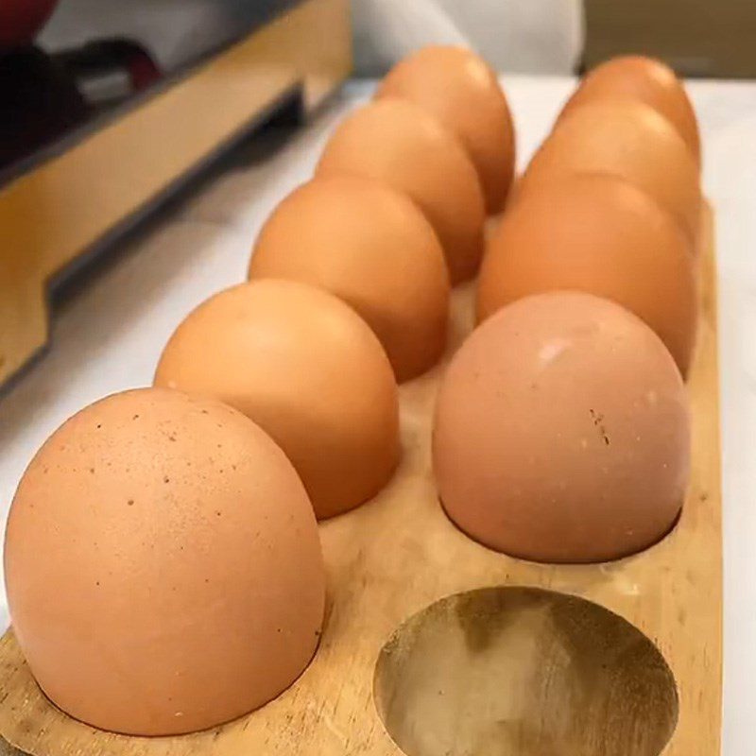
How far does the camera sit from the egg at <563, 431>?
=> About 279 mm.
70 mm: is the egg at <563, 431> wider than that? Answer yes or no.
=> No.
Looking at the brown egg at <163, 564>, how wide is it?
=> Roughly 45 mm.
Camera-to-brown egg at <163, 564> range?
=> It's about 248 mm away.
